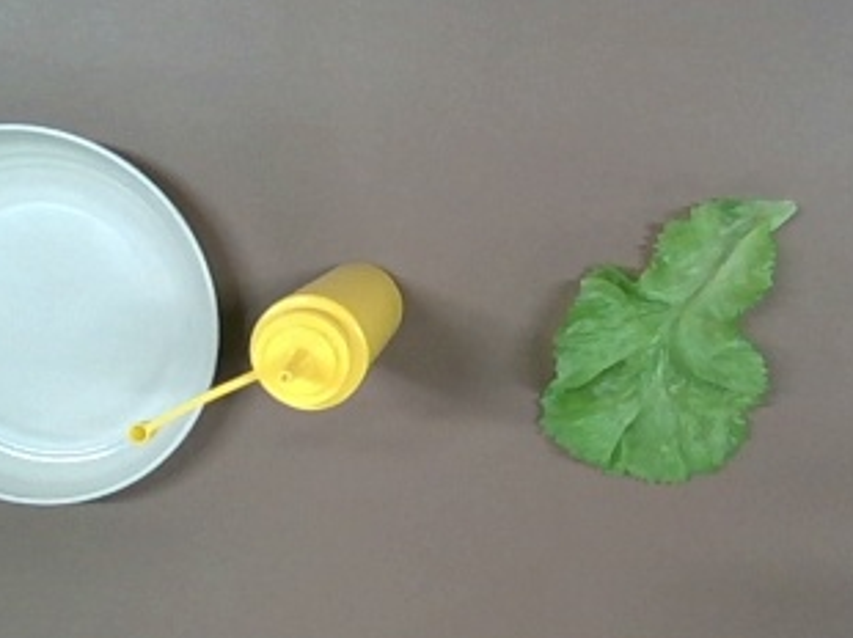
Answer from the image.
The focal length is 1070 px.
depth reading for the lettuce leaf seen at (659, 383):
56 cm
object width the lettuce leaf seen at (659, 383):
10 cm
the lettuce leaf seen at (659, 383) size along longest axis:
14 cm
